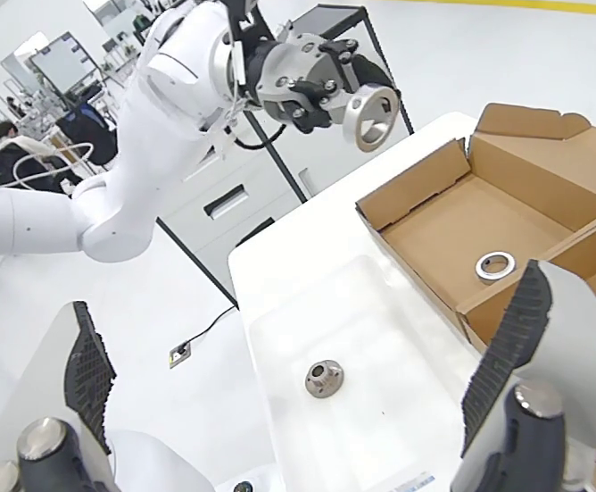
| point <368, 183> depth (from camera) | 89.8 centimetres |
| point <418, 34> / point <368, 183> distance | 319.8 centimetres |
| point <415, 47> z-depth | 335.9 centimetres |
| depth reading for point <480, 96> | 239.6 centimetres |
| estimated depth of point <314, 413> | 55.2 centimetres |
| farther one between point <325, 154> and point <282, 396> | Point <325, 154> |
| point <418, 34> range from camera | 354.9 centimetres |
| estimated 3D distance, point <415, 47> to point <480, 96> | 119.3 centimetres |
